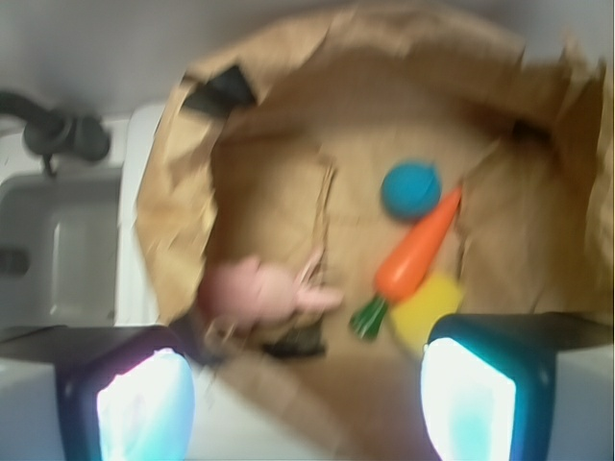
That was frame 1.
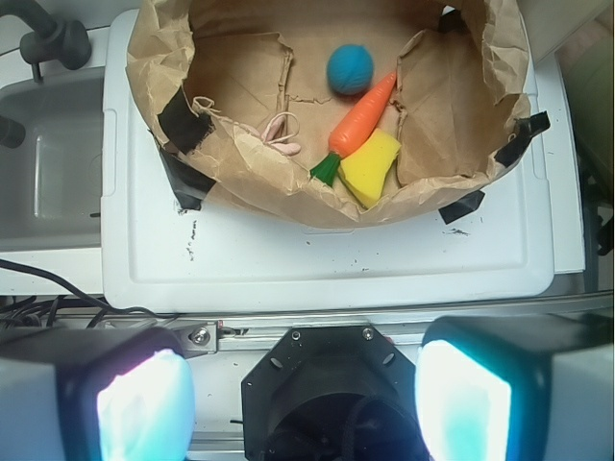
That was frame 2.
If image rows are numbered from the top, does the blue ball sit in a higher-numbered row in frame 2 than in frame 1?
no
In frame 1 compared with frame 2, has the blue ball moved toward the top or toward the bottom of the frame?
toward the bottom
